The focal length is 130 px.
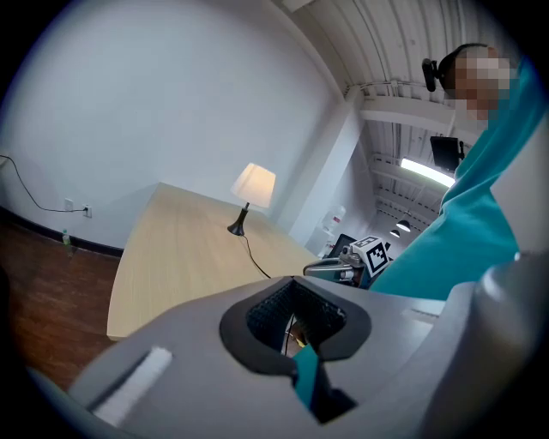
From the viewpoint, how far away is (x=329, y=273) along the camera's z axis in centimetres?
27.2

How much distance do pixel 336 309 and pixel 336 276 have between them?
252mm

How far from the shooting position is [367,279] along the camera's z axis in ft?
0.836

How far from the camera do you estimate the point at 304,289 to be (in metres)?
0.083

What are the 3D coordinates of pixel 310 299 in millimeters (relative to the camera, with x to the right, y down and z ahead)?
(21, 59, 76)

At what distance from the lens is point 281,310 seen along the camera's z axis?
8.2 centimetres

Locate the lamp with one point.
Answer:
[255,184]

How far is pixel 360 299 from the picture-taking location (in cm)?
5.9

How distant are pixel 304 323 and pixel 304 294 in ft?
0.089

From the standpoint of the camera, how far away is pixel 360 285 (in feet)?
0.827

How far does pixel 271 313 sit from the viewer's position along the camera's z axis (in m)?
0.072

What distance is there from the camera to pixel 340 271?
266 millimetres

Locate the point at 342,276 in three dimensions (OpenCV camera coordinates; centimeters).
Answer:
(14.6, 14.8, 26.2)

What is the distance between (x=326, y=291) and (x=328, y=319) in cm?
1.8
